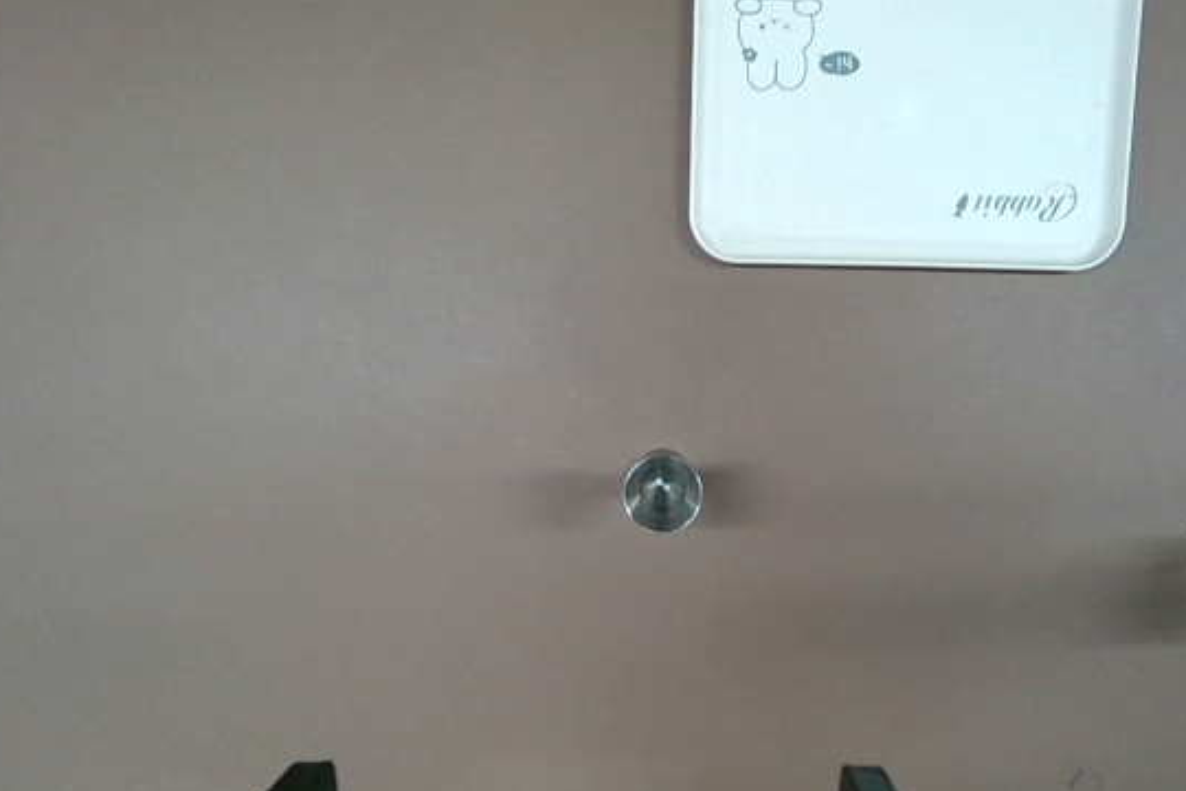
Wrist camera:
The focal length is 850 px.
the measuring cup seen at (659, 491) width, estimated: 0.060m
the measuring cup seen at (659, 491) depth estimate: 0.616m
